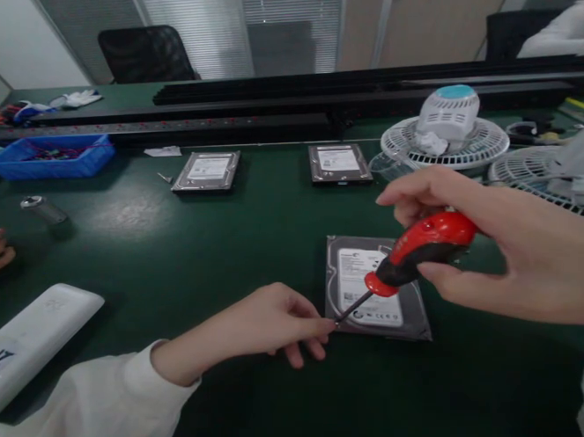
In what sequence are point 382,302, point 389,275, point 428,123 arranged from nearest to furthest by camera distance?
1. point 389,275
2. point 382,302
3. point 428,123

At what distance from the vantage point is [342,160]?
1.656 ft

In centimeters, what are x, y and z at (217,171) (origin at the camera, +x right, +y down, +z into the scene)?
(-13.6, -11.6, 49.2)

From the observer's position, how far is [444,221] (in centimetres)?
16.1

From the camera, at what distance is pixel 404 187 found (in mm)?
159

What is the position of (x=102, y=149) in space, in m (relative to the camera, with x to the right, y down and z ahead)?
(-0.397, -0.192, 0.549)

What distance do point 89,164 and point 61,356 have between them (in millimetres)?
431

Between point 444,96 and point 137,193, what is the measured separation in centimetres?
57.0

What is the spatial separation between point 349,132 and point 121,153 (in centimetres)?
54.3

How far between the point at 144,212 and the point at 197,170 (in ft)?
0.441

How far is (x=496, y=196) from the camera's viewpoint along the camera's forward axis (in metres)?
0.138

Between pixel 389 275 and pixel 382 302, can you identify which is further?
pixel 382 302

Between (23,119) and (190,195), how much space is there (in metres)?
0.670

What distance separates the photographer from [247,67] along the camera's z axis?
2.397 m

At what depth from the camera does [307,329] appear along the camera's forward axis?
0.899 ft

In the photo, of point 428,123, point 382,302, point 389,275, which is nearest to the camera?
point 389,275

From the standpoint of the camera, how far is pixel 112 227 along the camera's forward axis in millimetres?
425

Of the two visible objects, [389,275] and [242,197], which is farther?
[242,197]

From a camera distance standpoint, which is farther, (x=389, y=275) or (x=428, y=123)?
(x=428, y=123)

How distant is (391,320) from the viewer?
0.300 metres

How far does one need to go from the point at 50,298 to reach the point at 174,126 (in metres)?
0.473

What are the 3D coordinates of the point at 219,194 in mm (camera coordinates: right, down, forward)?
(-127, -56, 477)

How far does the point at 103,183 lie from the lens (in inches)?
20.45
